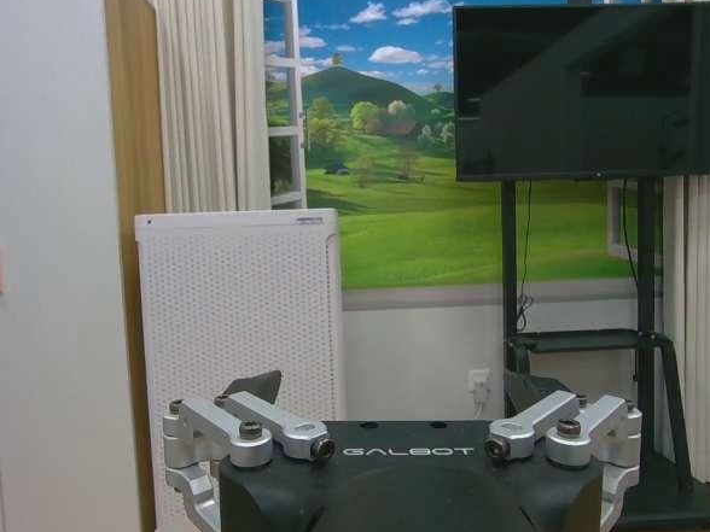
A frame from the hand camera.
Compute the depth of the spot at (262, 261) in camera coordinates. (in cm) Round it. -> 133 cm.
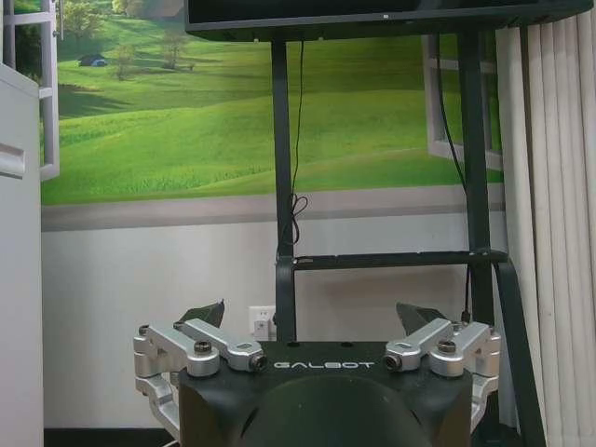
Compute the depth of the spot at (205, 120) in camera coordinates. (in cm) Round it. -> 115 cm.
